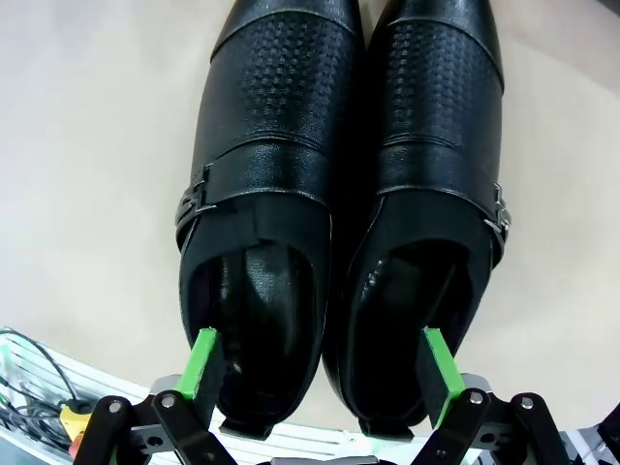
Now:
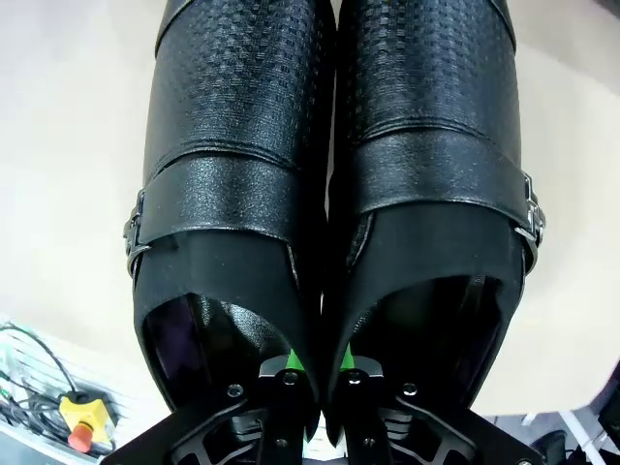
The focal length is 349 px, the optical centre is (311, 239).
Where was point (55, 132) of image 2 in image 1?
[63, 131]
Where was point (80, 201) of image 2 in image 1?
[90, 208]
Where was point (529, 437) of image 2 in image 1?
hidden
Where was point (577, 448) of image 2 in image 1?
[577, 457]
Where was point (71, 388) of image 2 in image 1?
[71, 396]
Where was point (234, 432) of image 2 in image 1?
out of view
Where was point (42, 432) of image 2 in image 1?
[40, 438]
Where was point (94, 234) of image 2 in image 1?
[104, 244]
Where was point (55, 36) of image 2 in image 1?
[66, 27]
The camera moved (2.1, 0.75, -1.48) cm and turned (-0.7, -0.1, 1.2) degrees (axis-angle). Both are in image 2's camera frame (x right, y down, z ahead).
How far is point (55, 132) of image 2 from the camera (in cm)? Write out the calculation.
In image 1: (63, 131)
Lens distortion: too large to triangulate
Estimated depth ≈ 21.4 cm
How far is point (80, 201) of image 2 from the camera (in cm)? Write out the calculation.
In image 1: (90, 208)
Lens distortion: too large to triangulate
Estimated depth ≈ 23.2 cm
